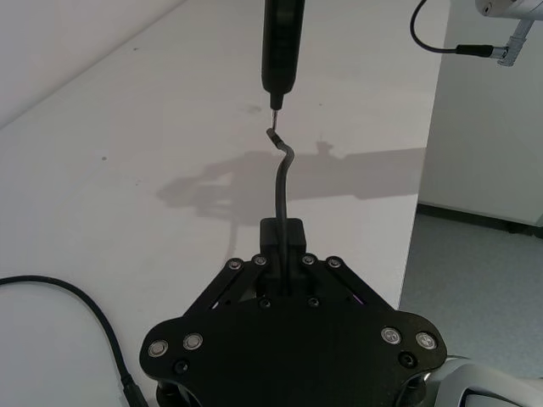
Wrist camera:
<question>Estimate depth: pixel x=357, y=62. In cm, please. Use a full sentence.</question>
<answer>The camera is separated from pixel x=357, y=62 by 48.3 centimeters.</answer>
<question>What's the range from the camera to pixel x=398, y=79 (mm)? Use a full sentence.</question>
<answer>Measured from the camera, pixel x=398, y=79 is 446 millimeters away.</answer>
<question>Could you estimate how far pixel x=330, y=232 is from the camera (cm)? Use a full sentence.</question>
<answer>From the viewpoint of this photo, pixel x=330, y=232 is 29.0 centimeters away.</answer>
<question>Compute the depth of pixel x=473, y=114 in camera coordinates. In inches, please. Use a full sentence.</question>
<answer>Pixel x=473, y=114 has a depth from the camera of 36.1 inches.</answer>
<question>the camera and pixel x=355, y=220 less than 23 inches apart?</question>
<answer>yes</answer>
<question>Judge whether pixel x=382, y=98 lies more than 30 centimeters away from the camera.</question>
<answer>yes</answer>
